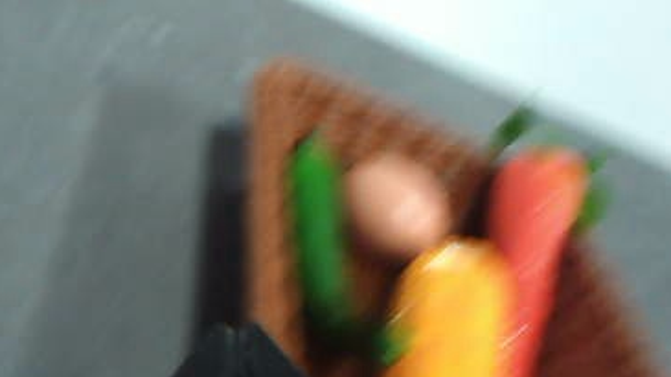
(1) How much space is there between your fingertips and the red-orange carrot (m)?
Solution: 0.35 meters
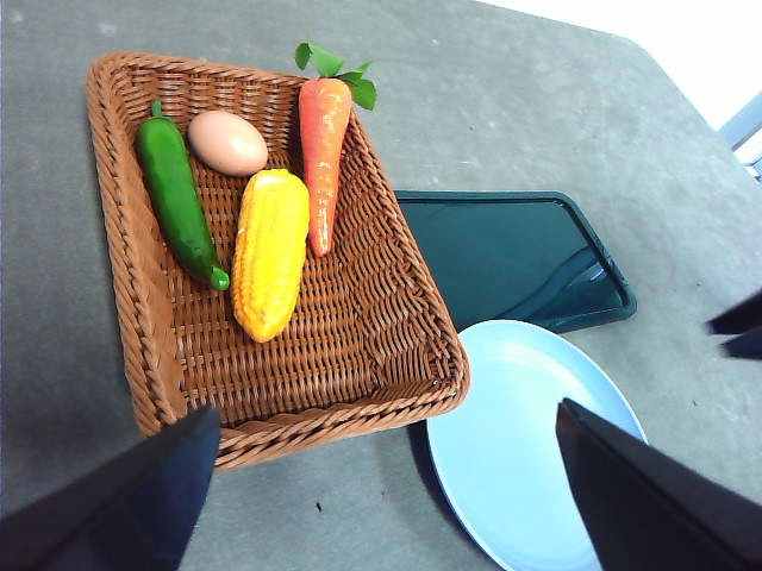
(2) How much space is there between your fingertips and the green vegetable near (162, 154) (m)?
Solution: 0.31 meters
